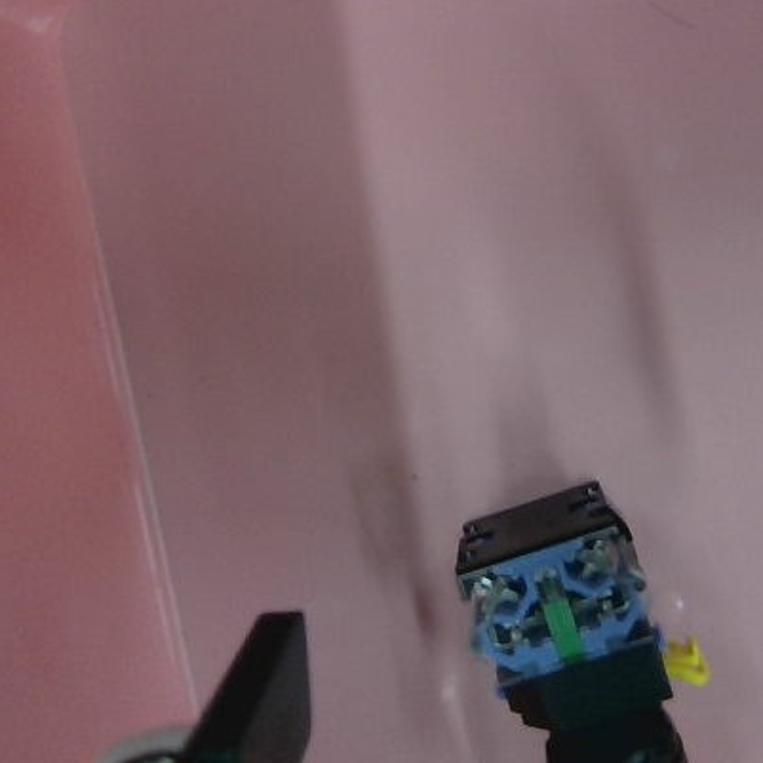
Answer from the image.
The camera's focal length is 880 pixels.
Q: Dragging the button at (558, 611) to the left in the image: away from the centre or toward the centre?
A: Toward the centre.
Q: Measured horizontally, which side edge of the photo is a longer distance from the button at (558, 611): left or right?
A: Left.
